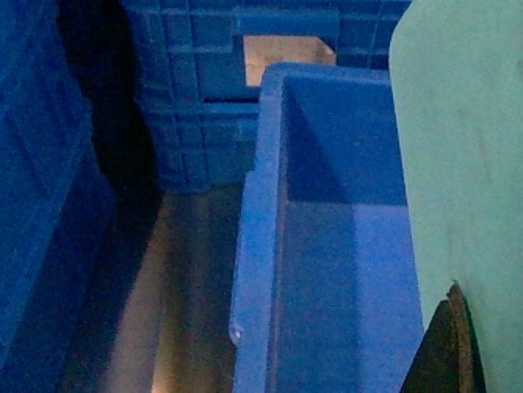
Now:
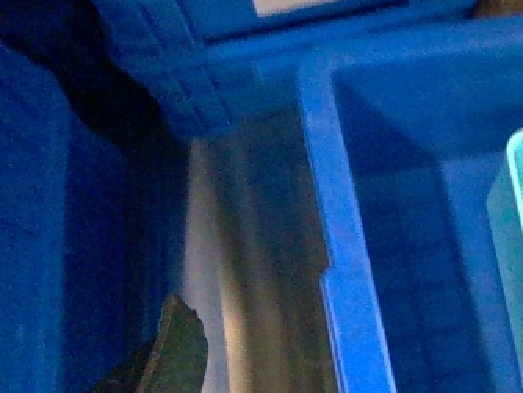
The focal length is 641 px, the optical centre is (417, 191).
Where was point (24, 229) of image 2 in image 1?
[38, 184]
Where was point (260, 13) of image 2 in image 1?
[249, 82]
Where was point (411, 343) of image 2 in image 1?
[310, 316]
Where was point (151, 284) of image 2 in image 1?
[108, 290]
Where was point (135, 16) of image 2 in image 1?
[163, 62]
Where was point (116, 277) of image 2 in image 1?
[81, 278]
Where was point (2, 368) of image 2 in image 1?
out of view
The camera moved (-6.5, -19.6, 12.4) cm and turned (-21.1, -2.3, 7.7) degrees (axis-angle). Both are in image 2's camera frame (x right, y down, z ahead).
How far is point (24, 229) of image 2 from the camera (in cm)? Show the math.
In image 1: (38, 184)
Lens distortion: small
Corrected for the turn = (38, 184) rotated by (21.1, 2.3, -7.7) degrees = (37, -7)
Parallax in y = -7 − 229 = -236 px
Pixels from centre = -7 − 191 = -198 px
Depth = (focal length × move down − pixels from centre × move ahead) ÷ parallax = (641 × (-19.6) − (-198) × 12.4) ÷ (-236) = (-12563.6 − (-2455.2)) ÷ (-236) = -10108.4 ÷ (-236) = 42.8 cm
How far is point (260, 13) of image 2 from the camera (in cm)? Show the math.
In image 1: (249, 82)
Lens distortion: small
Corrected for the turn = (249, 82) rotated by (21.1, 2.3, -7.7) degrees = (223, -160)
Parallax in y = -160 − 13 = -173 px
Pixels from centre = -160 − 191 = -351 px
Depth = (focal length × move down − pixels from centre × move ahead) ÷ parallax = (641 × (-19.6) − (-351) × 12.4) ÷ (-173) = (-12563.6 − (-4352.4)) ÷ (-173) = -8211.2 ÷ (-173) = 47.5 cm
